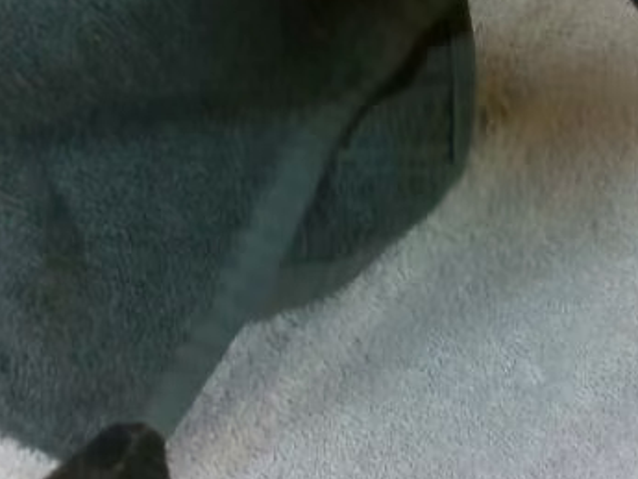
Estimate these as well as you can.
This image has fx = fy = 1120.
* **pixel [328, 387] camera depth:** 13.8 in.
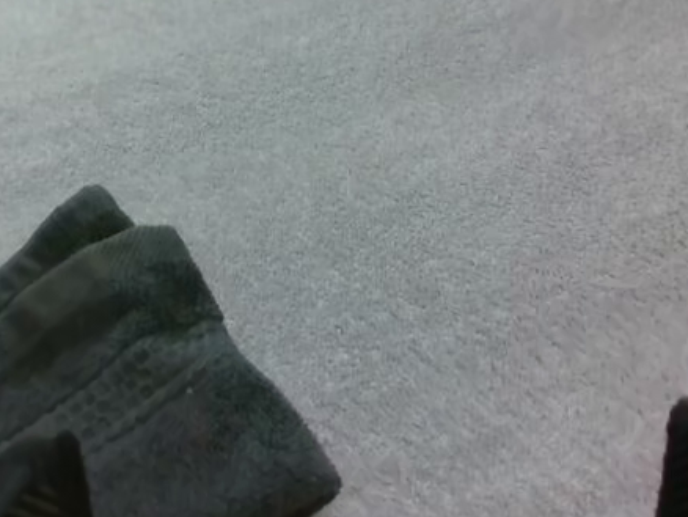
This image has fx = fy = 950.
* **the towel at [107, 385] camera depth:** 12.6 in.
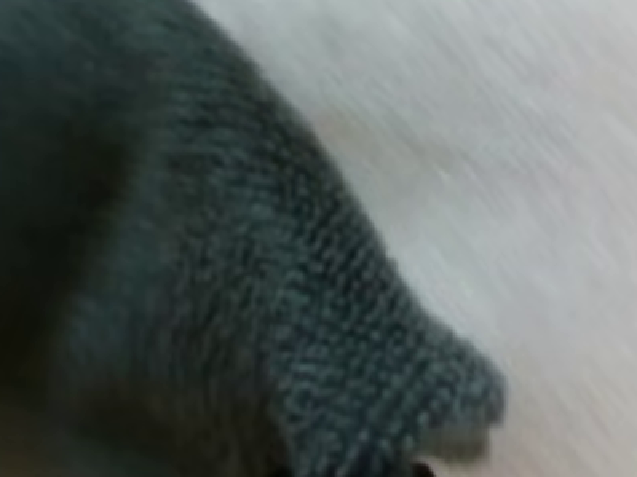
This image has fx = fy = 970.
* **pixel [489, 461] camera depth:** 11.1 in.
